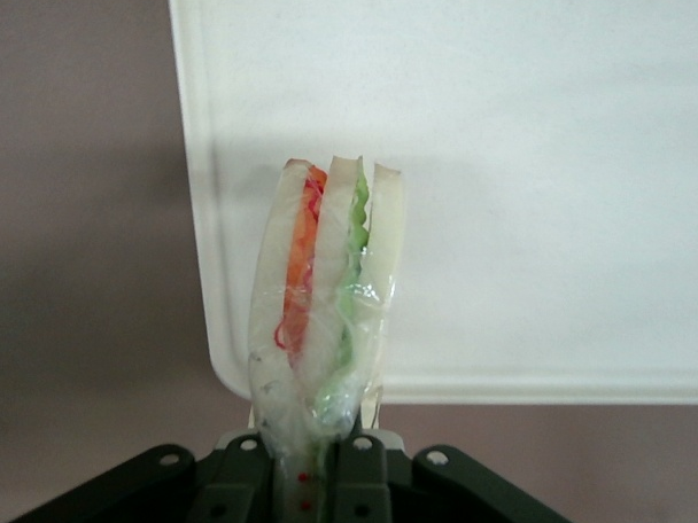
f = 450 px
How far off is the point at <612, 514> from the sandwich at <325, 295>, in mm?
roughly 345 millimeters
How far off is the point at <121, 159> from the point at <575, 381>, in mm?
roughly 310 millimeters
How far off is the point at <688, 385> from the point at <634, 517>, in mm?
roughly 122 millimeters
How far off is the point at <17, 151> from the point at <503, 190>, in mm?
roughly 265 millimeters
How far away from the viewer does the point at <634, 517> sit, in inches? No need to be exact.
roughly 13 inches
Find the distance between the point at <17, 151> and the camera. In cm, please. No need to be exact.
roughly 24 centimeters
